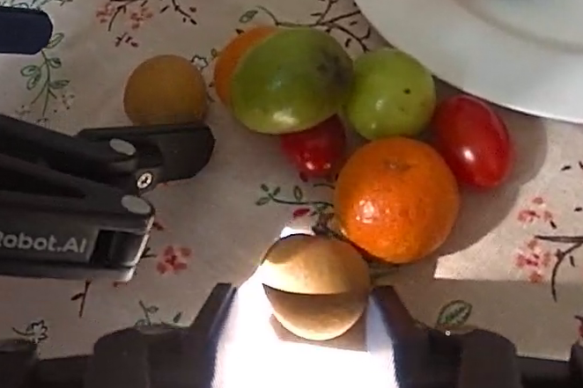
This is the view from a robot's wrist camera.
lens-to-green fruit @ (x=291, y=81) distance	17 cm
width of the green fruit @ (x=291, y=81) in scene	3 cm
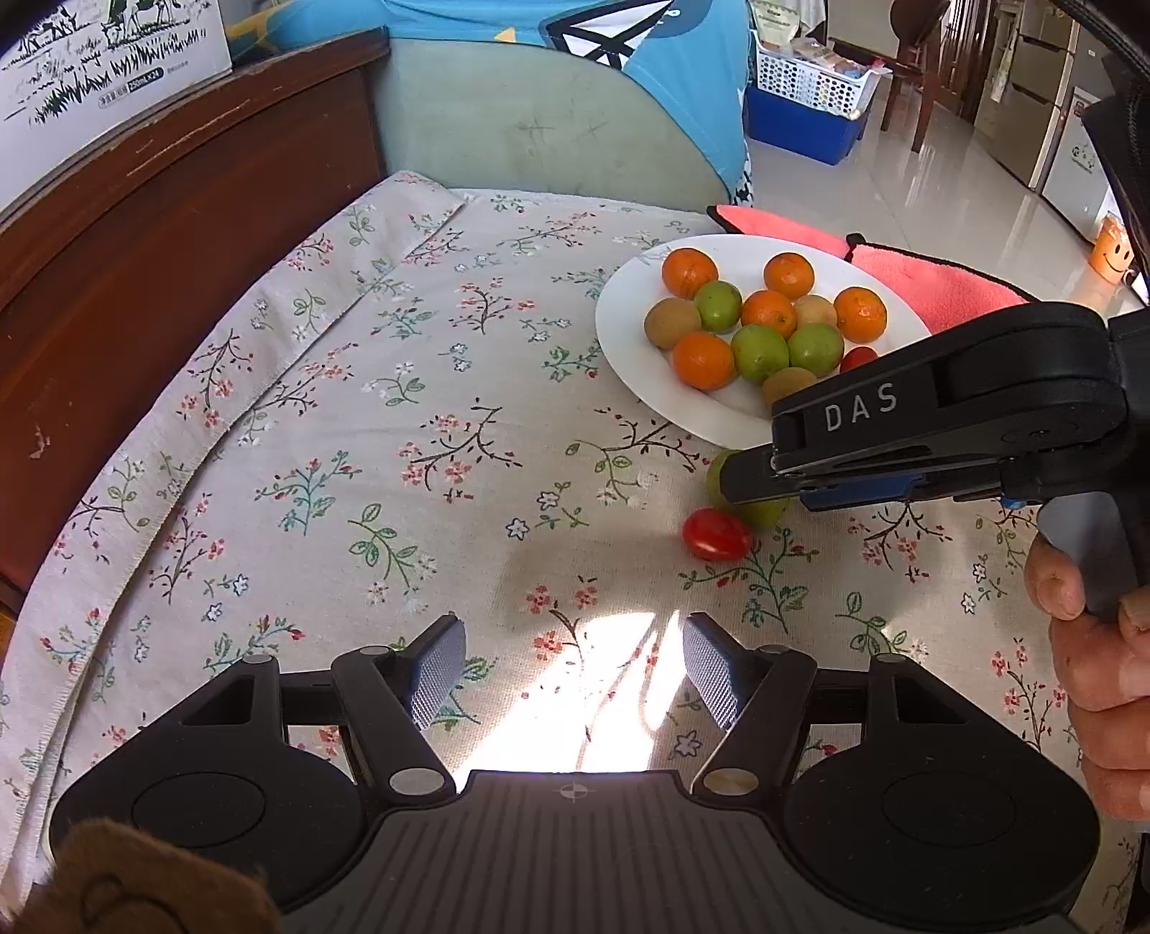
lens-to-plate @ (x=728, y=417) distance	24 cm
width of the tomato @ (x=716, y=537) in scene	2 cm
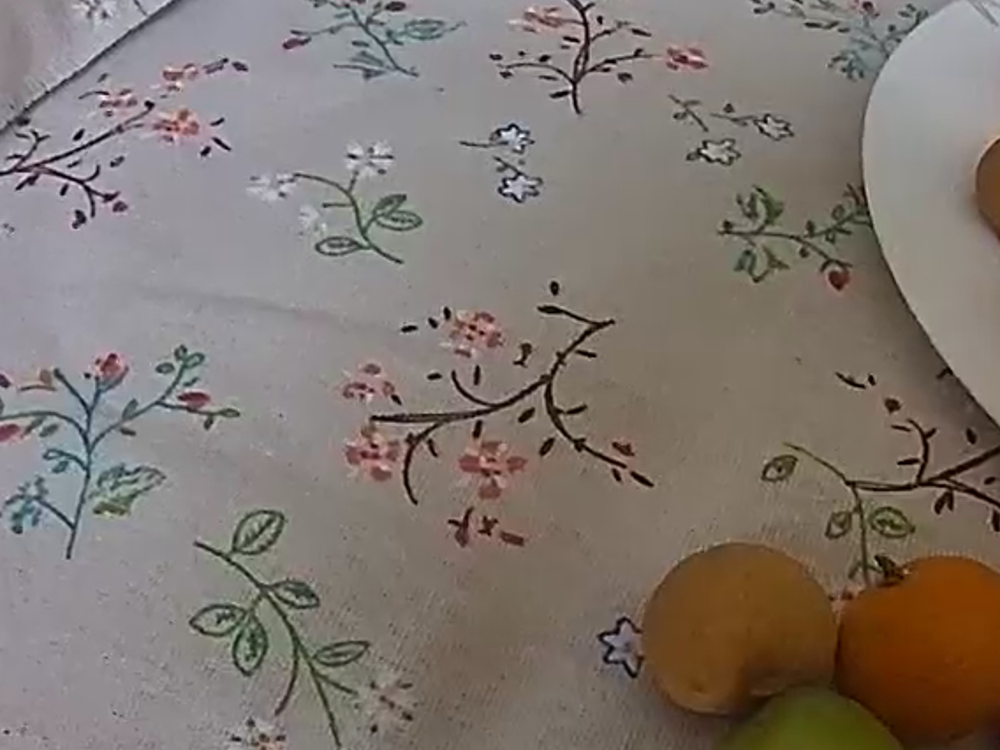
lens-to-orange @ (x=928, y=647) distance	20 cm
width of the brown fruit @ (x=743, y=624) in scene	3 cm
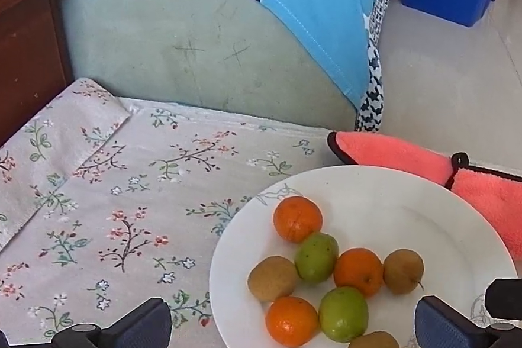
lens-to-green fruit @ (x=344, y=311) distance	24 cm
